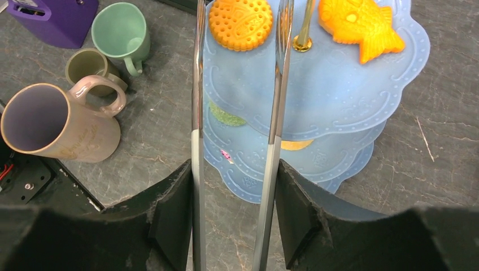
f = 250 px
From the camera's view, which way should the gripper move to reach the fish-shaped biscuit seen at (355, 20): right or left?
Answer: Right
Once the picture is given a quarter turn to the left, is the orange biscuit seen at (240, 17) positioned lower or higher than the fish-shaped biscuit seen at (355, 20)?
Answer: Lower
